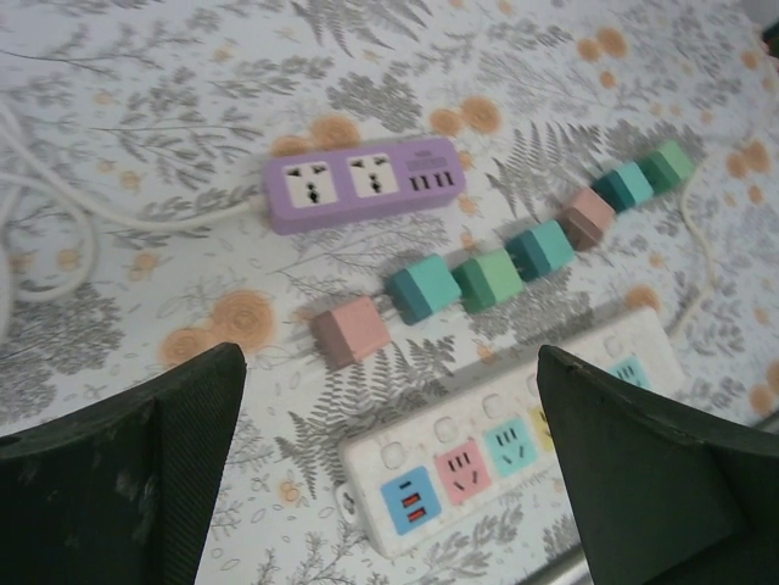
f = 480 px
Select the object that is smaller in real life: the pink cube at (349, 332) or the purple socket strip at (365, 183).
The pink cube
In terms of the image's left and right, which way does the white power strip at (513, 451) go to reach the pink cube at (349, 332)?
Left
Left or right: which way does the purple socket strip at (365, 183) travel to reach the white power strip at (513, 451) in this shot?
Right
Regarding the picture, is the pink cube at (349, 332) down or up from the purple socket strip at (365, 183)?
Down
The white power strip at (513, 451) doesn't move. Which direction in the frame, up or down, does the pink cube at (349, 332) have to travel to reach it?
Down
